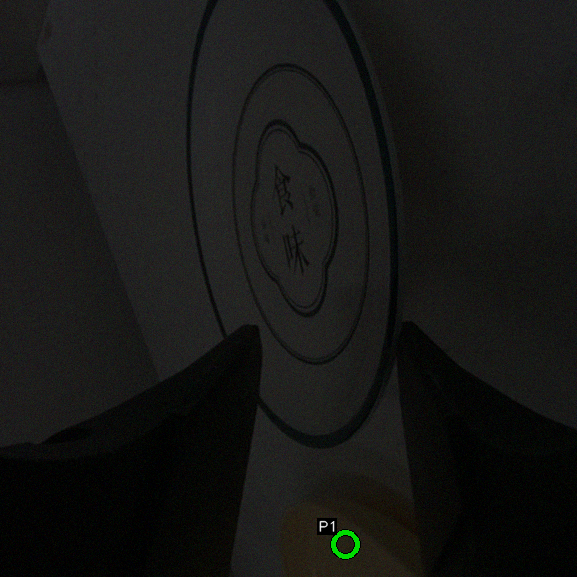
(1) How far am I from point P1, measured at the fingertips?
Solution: roughly 0.197 m
